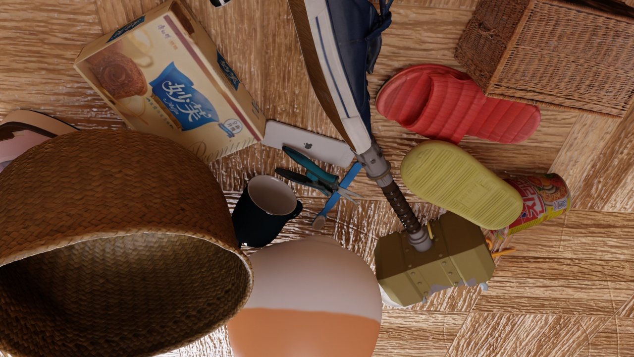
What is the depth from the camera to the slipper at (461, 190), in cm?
66.4
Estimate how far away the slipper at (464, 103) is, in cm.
63.2
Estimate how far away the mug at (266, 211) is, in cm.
75.0
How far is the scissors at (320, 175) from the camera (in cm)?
70.3
